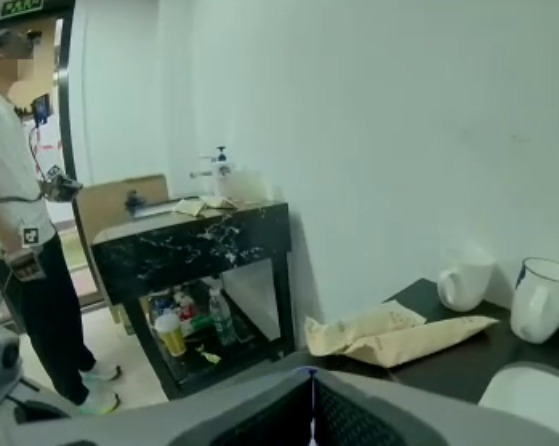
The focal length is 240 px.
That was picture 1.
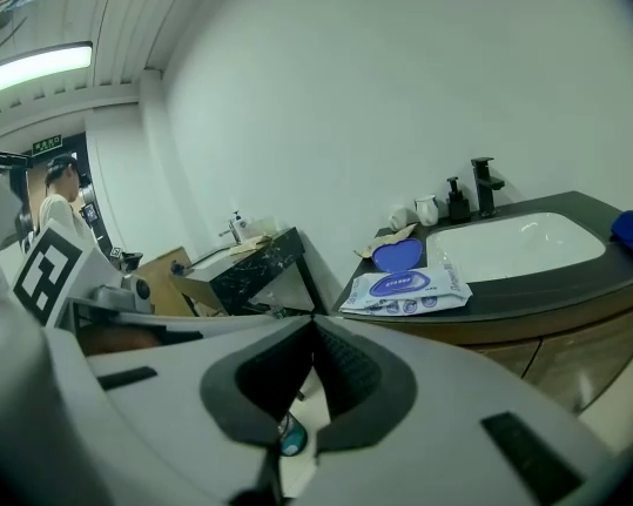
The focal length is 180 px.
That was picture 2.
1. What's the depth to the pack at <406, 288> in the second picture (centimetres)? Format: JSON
{"estimate_cm": 28.5}
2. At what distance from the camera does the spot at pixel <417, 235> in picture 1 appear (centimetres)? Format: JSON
{"estimate_cm": 38.4}
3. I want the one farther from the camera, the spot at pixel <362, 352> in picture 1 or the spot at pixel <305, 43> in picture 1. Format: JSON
{"estimate": "spot at pixel <305, 43> in picture 1"}
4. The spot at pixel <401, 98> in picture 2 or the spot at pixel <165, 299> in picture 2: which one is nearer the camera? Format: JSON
{"estimate": "spot at pixel <401, 98> in picture 2"}
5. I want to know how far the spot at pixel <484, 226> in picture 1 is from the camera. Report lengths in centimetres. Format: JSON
{"estimate_cm": 28.1}
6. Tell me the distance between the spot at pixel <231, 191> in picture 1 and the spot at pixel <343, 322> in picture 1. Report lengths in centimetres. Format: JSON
{"estimate_cm": 69.4}
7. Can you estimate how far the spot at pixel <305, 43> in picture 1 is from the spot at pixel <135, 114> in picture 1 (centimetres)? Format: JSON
{"estimate_cm": 142.3}
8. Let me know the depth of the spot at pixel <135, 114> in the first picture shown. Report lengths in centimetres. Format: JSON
{"estimate_cm": 149.8}
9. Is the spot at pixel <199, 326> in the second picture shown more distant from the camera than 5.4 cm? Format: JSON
{"estimate": true}
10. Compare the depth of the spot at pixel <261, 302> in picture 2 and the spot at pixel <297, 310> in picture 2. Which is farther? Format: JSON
{"estimate": "spot at pixel <261, 302> in picture 2"}
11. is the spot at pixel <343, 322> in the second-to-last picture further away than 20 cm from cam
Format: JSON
{"estimate": true}
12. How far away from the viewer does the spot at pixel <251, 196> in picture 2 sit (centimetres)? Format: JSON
{"estimate_cm": 96.6}
